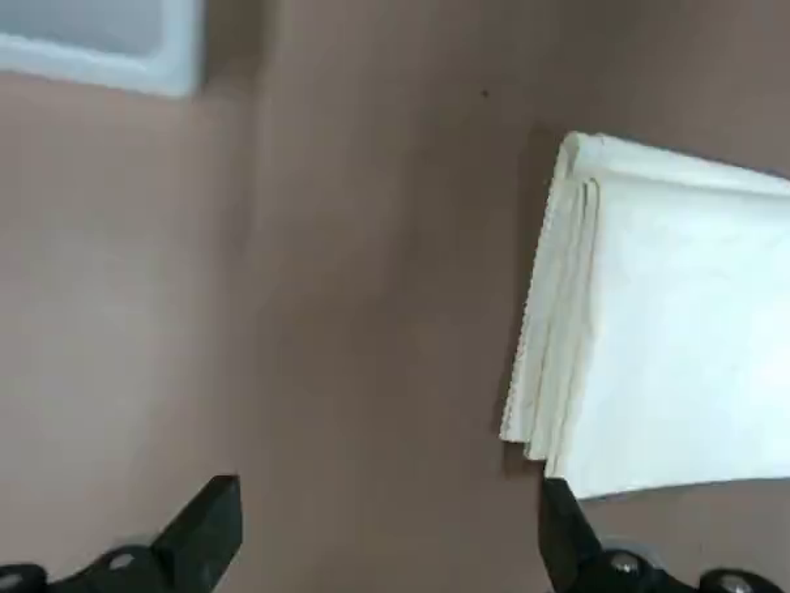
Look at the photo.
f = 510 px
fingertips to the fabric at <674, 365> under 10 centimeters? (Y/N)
N
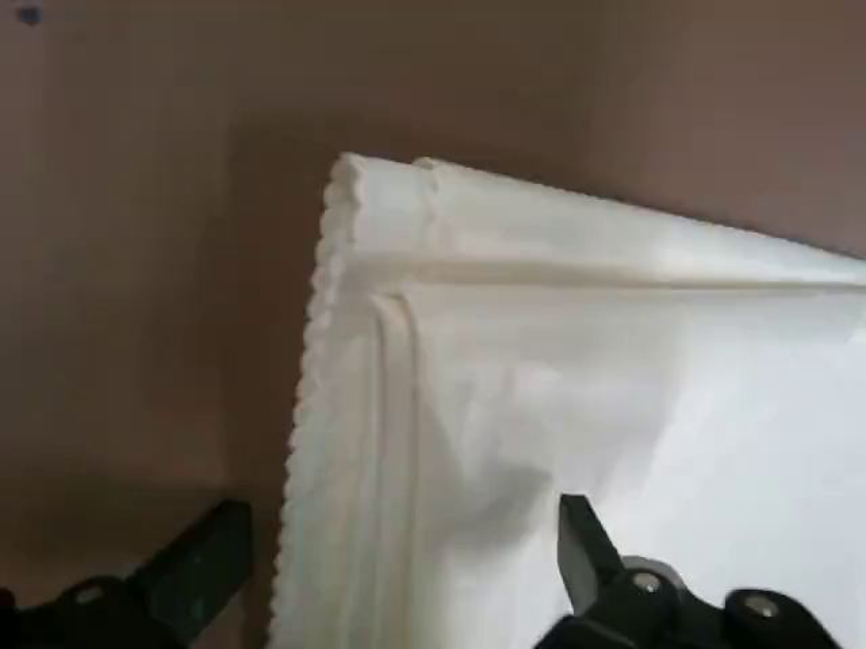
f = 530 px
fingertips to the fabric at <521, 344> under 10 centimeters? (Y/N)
Y
